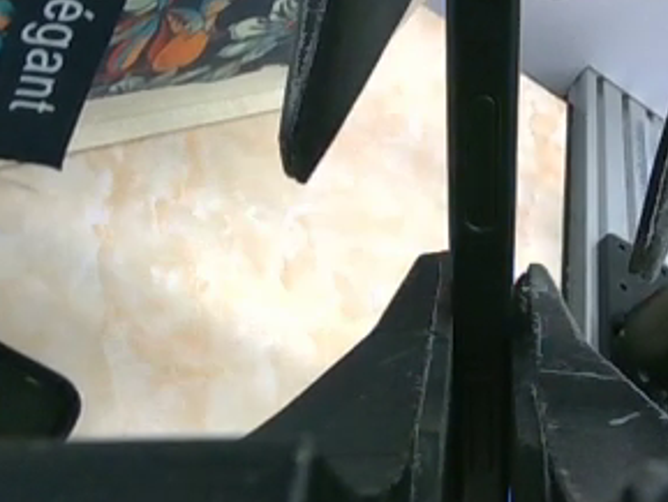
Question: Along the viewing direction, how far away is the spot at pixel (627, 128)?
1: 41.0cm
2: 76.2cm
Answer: 2

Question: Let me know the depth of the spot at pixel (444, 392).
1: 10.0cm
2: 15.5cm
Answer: 1

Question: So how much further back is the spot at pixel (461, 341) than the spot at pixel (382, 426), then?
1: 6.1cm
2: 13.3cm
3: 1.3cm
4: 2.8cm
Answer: 4

